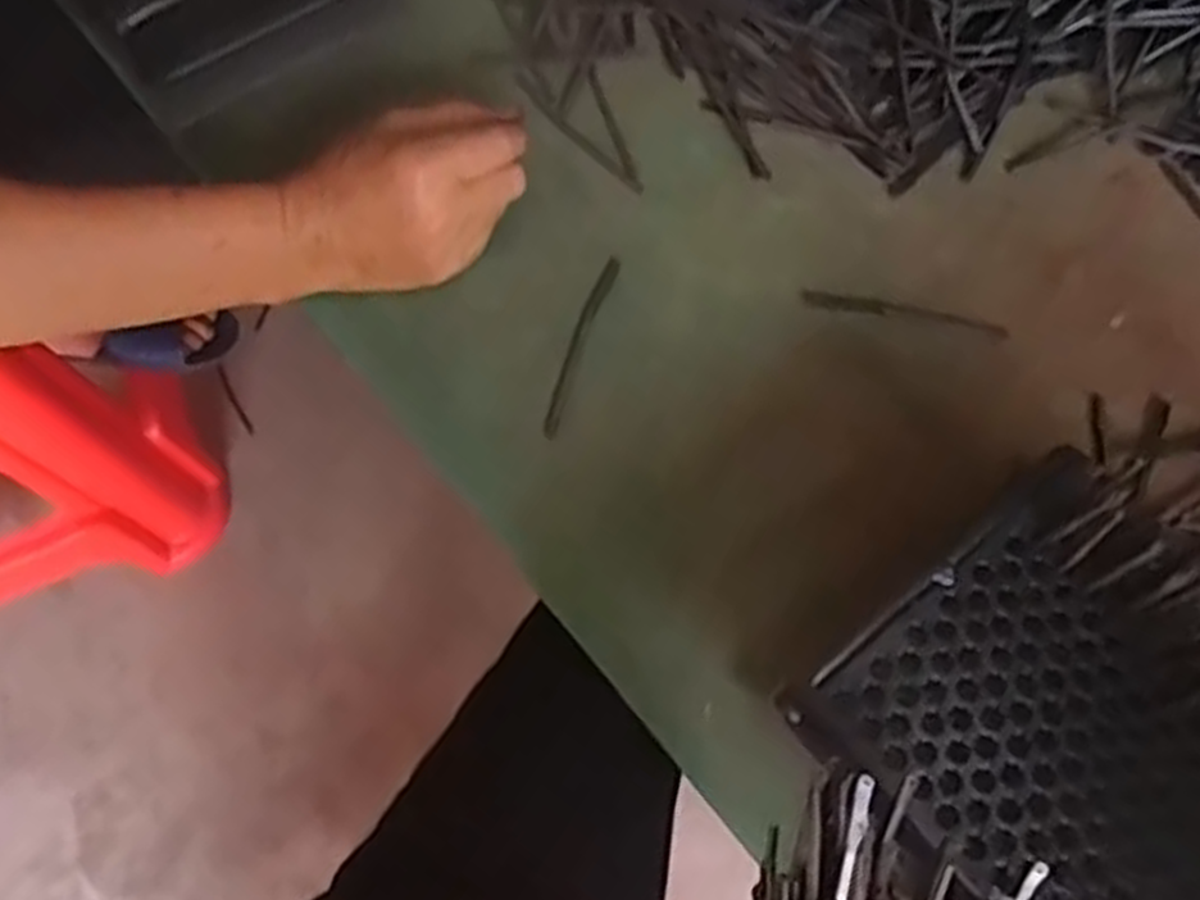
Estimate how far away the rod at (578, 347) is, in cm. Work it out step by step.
Edge pixels: (614, 256), (544, 436)
True size ≈ 9.0 cm
Size in pixels = √((614 - 544)² + (436 - 256)²) = 193 px
Focal length ≈ 1030 px
Depth = focal length · true size / size in pixels = 1030 · 9.0 / 193 = 48.0 cm
